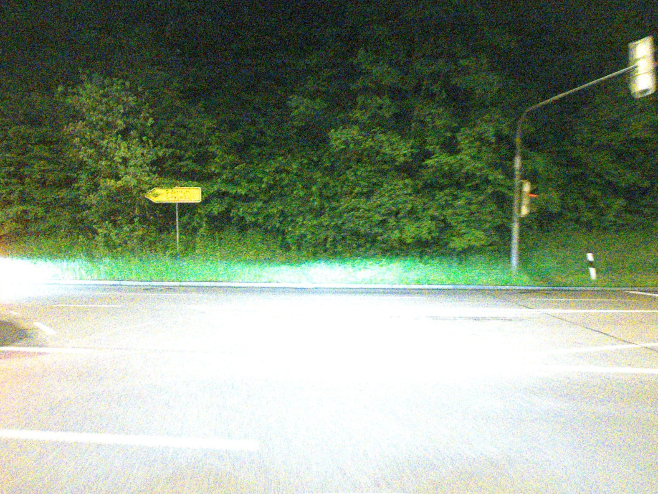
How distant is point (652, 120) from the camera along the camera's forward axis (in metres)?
25.2

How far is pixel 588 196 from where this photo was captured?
85.0ft

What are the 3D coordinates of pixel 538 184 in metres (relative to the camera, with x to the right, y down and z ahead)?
(8.11, -2.29, 26.01)

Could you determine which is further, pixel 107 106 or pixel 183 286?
pixel 107 106

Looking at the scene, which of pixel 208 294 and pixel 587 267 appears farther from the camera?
pixel 587 267

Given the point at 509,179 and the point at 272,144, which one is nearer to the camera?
the point at 509,179

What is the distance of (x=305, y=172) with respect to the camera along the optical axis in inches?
984

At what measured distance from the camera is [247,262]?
22.8 metres

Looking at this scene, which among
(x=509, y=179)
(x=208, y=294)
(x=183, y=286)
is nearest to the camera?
(x=208, y=294)

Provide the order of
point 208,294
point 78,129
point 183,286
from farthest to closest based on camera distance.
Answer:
point 78,129, point 183,286, point 208,294

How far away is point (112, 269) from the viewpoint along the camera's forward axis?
2303 centimetres

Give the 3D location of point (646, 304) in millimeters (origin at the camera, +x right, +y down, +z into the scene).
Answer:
(8122, 1392, 17184)

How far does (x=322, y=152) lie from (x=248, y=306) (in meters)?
10.9

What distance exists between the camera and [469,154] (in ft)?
73.5

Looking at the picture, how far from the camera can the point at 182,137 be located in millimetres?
24765

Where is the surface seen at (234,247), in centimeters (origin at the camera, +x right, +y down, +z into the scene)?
(-349, 1, 2504)

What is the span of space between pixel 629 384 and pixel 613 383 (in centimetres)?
17

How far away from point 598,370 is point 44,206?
82.6ft

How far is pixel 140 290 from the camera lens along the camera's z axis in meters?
20.7

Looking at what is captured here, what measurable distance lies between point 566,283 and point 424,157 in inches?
264

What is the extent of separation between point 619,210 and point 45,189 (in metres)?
24.1

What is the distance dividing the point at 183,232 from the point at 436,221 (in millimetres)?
9426

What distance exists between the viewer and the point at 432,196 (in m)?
23.9
